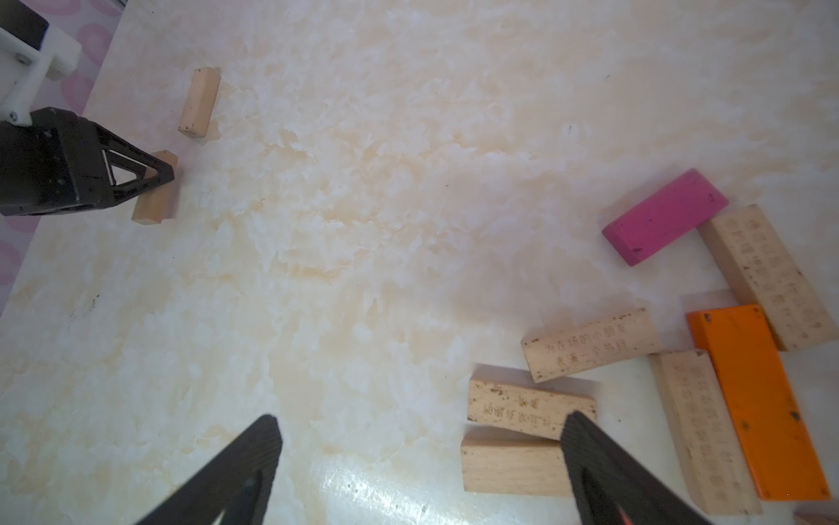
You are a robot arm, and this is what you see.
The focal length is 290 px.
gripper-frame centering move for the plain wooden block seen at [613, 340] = right by 11.9 centimeters and down by 3.1 centimeters
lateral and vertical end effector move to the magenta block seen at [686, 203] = right by 16.7 centimeters and up by 3.7 centimeters
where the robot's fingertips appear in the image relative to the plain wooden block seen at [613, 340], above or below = below
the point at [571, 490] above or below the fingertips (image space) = below
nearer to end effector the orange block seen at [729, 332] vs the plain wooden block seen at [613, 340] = the plain wooden block
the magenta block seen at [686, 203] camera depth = 18.2 centimeters
